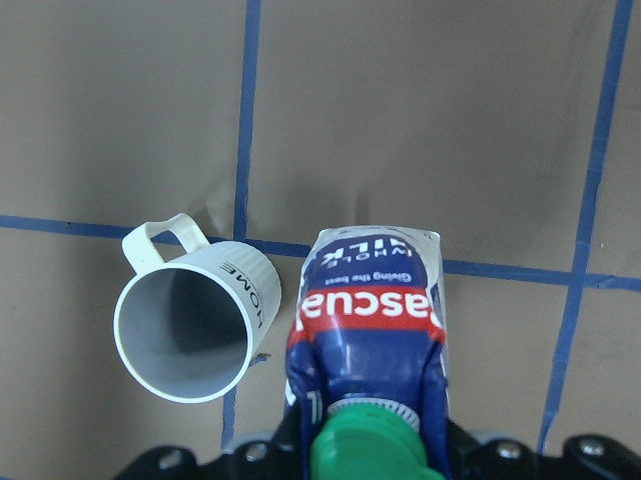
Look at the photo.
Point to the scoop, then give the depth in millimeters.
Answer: Can't see any scoop.
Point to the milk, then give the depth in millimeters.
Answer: column 366, row 320, 132 mm
